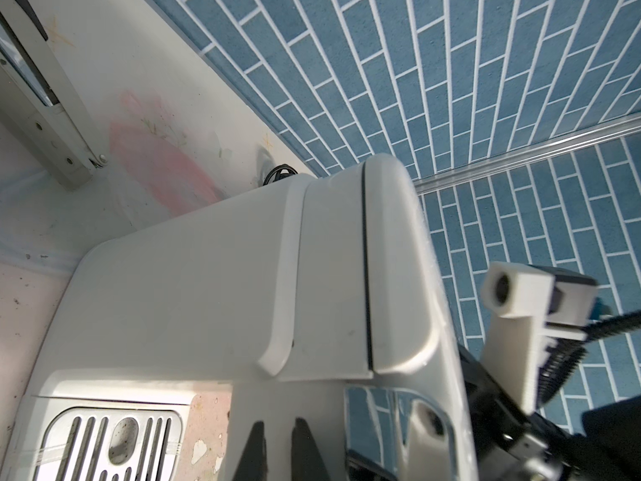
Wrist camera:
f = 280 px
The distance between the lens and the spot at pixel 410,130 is 67 cm.
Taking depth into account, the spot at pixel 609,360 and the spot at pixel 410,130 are 63 cm apart.
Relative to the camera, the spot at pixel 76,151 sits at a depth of 19 cm.
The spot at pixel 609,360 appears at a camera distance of 69 cm.
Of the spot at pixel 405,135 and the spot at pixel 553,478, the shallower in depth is the spot at pixel 553,478.
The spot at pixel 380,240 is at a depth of 11 cm.
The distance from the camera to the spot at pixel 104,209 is 22 cm.
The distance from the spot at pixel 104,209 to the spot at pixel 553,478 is 37 cm.
